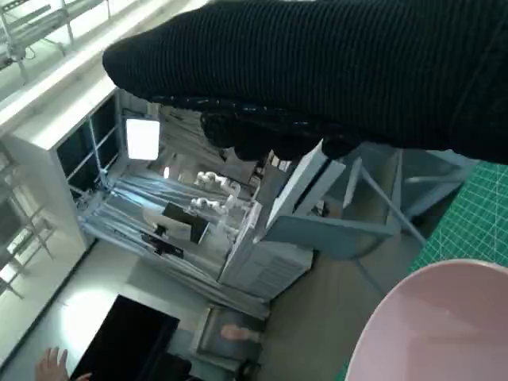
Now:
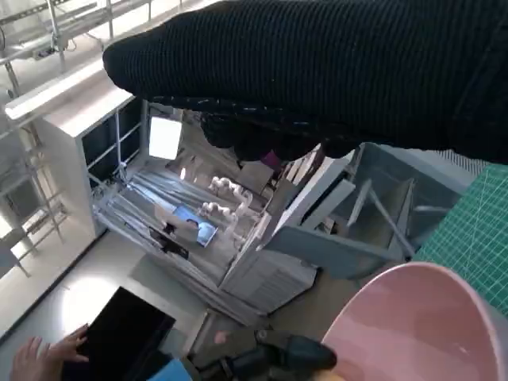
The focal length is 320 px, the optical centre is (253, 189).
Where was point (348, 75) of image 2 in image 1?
on the gripper
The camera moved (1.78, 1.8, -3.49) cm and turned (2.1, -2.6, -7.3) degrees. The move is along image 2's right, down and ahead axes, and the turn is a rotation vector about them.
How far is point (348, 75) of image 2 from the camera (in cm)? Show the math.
Match in image 1: it moves with the camera, so can't triangulate
Depth by eye ≈ 7.5 cm
